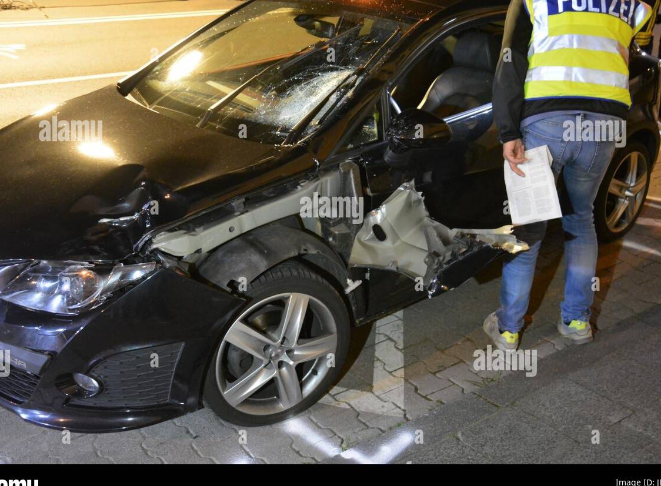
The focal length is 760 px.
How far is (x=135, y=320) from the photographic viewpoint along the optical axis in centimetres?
285

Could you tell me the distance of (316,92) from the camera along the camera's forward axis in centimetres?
373

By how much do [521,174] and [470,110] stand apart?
1.77ft

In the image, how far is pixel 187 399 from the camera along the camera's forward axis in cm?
306

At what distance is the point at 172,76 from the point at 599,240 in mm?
3027

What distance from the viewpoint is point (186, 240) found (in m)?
2.98

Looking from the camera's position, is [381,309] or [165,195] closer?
[165,195]

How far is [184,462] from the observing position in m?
3.15

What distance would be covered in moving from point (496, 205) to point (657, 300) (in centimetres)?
127

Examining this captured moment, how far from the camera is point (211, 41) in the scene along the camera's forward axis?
4.53 m

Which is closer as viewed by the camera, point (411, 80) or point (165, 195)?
point (165, 195)

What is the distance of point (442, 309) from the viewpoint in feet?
14.5

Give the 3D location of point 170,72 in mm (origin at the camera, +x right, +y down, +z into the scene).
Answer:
(-914, -976, 4328)

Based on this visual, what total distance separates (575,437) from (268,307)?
4.78 ft

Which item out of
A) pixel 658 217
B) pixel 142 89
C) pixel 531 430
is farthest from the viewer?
pixel 658 217

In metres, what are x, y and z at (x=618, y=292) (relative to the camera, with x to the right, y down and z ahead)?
(1.78, 0.31, 4.68)

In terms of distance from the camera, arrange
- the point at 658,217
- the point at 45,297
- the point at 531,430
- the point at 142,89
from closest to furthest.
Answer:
the point at 45,297, the point at 531,430, the point at 142,89, the point at 658,217

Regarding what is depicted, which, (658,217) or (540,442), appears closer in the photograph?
(540,442)

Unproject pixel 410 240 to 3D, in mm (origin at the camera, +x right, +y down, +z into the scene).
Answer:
(383, -11, 3638)

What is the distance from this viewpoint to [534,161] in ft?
11.8

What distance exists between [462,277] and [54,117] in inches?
89.1

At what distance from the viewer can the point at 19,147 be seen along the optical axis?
3.63 m

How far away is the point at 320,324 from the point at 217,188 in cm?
80
